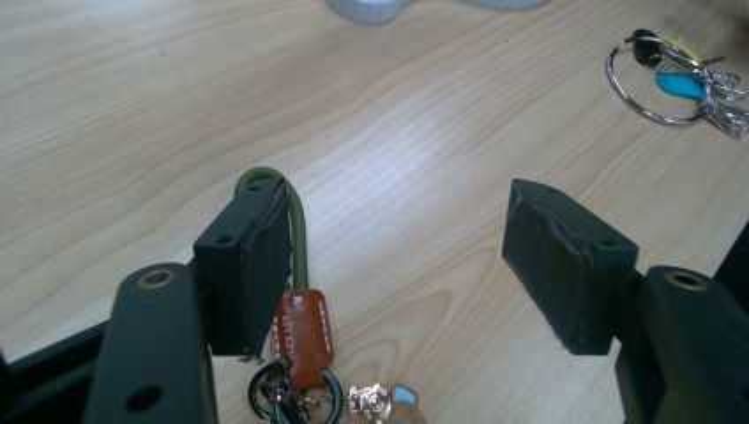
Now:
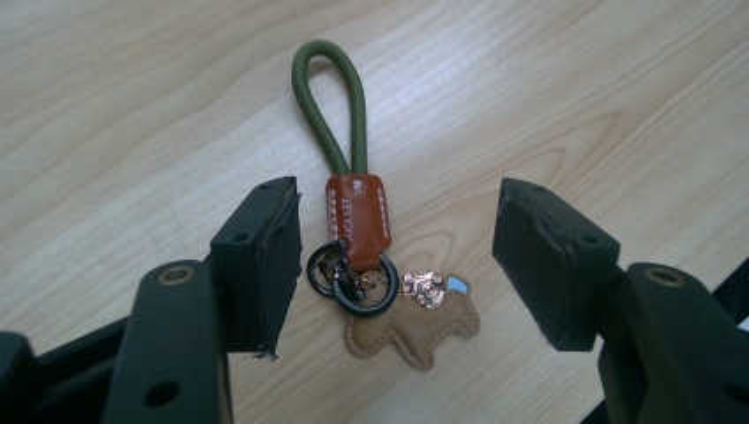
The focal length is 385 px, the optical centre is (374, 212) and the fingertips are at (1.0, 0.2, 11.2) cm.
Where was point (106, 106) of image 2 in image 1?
[47, 240]
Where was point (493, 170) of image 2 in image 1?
[431, 273]
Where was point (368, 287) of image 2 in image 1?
[312, 406]
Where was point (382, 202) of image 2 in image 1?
[323, 315]
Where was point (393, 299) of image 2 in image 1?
[338, 418]
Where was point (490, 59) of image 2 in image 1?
[419, 172]
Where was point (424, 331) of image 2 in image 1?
out of view
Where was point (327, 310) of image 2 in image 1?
out of view
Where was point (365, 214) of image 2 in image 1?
[306, 330]
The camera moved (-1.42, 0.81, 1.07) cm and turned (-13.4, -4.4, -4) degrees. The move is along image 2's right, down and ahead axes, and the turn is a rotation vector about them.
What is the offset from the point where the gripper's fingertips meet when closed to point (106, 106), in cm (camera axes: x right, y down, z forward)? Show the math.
Same point in image 1: (47, 240)
Lens distortion: small
Without the rotation = (47, 240) rotated by (13.4, 4.4, 4) degrees = (92, 129)
Shift in y = 129 - 106 = 23 px
Pixels from centre = 129 - 212 = -83 px
Depth = (focal length * move down - pixels from centre * move ahead) / shift = (385 * 0.81 - (-83) * 1.07) / 23 = (311.85 - (-88.81)) / 23 = 400.66 / 23 = 17.4 cm
Right of the camera: about -12.3 cm
Down from the camera: about -4.8 cm
Offset = (right, down, depth) - fingertips = (-12.3, -4.8, 17.4) - (1.0, 0.2, 11.2) = (-13.3, -5.0, 6.2) cm
Between the fingers? no
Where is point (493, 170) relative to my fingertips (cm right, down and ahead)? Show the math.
Same point in image 1: (431, 273)
Lens distortion: small
Without the rotation = (431, 273) rotated by (13.4, 4.4, 4) degrees = (460, 188)
Shift in x = 460 - 493 = -33 px
Pixels from centre = 460 - 374 = 86 px
Depth = (focal length * move right - pixels from centre * move ahead) / shift = (385 * (-1.42) - 86 * 1.07) / (-33) = (-546.7 - 92.02) / (-33) = -638.72 / (-33) = 19.4 cm
Right of the camera = (x - centre x) * depth / focal length = (493 - 374) * 19.4 / 385 = 6.0 cm
Down from the camera = (y - centre y) * depth / focal length = (170 - 212) * 19.4 / 385 = -2.1 cm
Offset = (right, down, depth) - fingertips = (6.0, -2.1, 19.4) - (1.0, 0.2, 11.2) = (5.0, -2.3, 8.2) cm
Between the fingers? no
